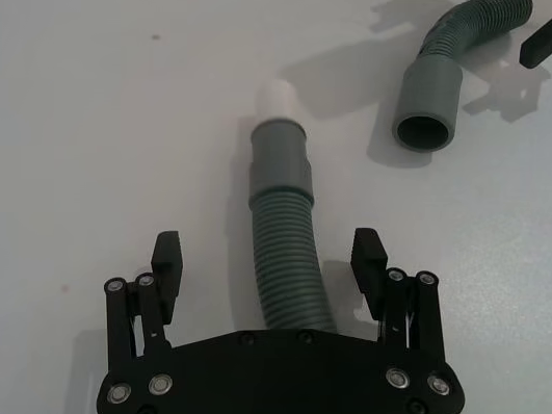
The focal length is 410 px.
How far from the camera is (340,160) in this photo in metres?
0.20

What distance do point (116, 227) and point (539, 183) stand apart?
0.19 m

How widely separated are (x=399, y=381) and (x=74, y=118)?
7.31 inches

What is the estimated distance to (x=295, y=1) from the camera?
266 mm

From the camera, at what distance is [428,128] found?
0.20m

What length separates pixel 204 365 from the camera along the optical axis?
0.10 metres

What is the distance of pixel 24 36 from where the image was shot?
0.23 metres

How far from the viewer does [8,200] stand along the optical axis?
17.5 centimetres

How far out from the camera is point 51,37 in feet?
0.75

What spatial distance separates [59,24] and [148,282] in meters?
0.19

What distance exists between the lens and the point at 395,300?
14.0 centimetres

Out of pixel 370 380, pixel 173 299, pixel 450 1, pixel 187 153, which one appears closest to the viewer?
pixel 370 380

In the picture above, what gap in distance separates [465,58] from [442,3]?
0.06 metres

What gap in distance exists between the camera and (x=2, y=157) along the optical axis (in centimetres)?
18.5

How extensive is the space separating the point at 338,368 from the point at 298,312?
0.147 ft

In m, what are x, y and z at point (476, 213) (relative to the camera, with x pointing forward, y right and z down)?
(0.185, 0.088, 0.003)

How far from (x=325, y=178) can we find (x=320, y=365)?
0.331 feet

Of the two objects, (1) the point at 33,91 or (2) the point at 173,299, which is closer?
(2) the point at 173,299

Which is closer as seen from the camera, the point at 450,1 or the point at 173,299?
the point at 173,299

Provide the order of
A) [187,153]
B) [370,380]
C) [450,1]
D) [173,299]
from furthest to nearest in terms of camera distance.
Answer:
[450,1] → [187,153] → [173,299] → [370,380]

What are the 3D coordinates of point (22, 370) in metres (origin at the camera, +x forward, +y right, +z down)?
(0.144, -0.092, 0.060)

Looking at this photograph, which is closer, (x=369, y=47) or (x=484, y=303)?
(x=484, y=303)

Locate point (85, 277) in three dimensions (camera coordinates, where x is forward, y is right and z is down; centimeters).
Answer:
(16.1, -7.7, 2.8)
